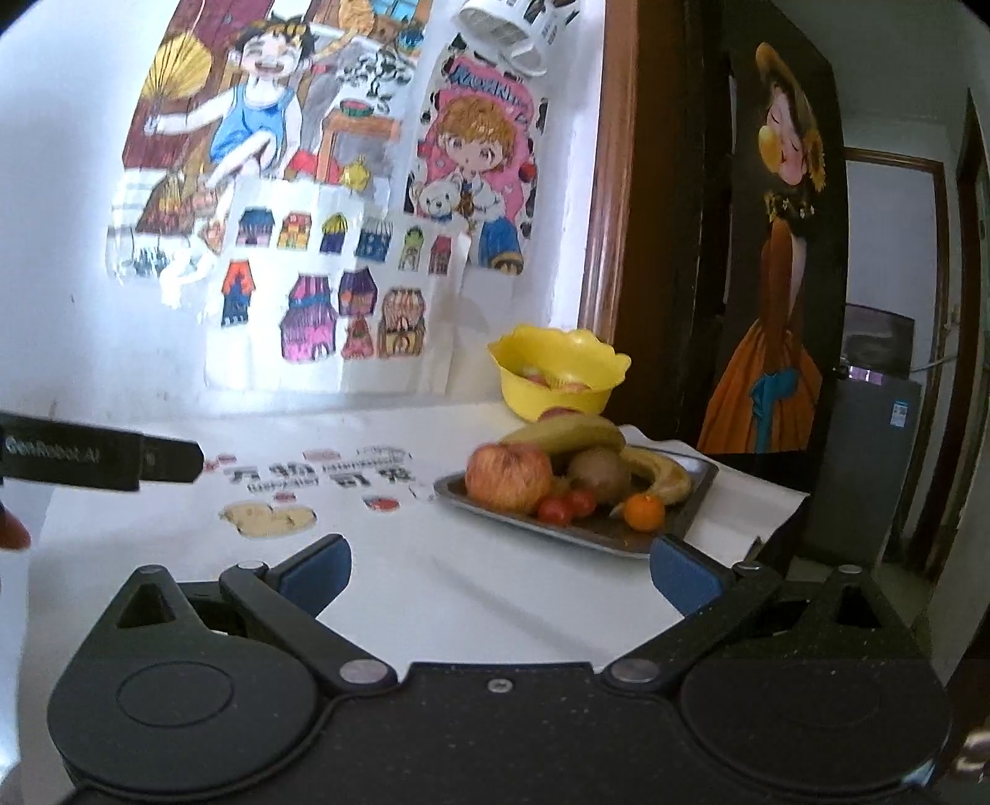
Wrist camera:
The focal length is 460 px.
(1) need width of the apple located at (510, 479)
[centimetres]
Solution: 6.8
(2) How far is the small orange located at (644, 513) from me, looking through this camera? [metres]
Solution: 0.345
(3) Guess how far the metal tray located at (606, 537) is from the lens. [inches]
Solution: 12.0
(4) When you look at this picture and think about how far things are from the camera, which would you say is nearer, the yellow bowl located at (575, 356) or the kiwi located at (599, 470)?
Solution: kiwi
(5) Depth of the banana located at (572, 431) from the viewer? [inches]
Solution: 15.9
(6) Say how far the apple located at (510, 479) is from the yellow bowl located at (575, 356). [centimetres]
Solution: 49.3
